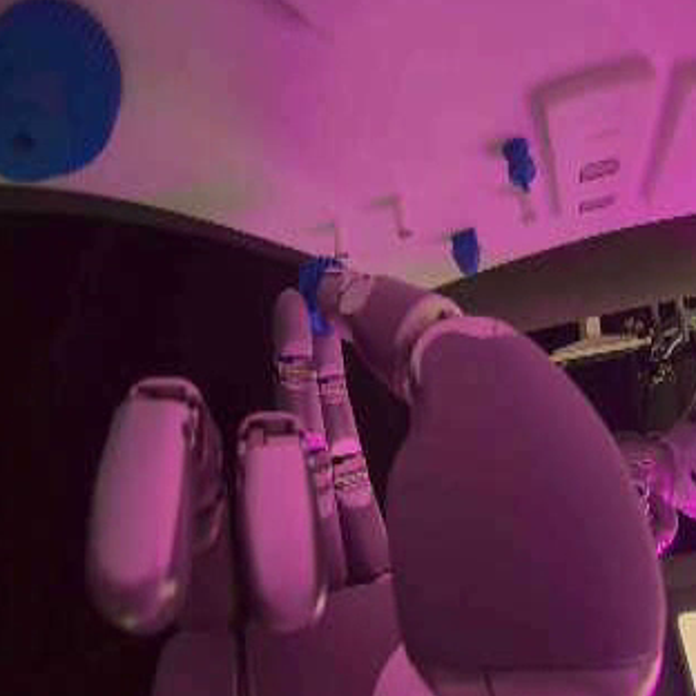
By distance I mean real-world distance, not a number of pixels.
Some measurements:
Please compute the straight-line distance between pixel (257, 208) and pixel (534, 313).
0.488 meters
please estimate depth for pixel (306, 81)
0.098 meters
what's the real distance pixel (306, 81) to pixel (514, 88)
0.081 meters
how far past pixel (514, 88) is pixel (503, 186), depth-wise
0.063 meters
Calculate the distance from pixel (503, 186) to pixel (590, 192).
0.057 meters
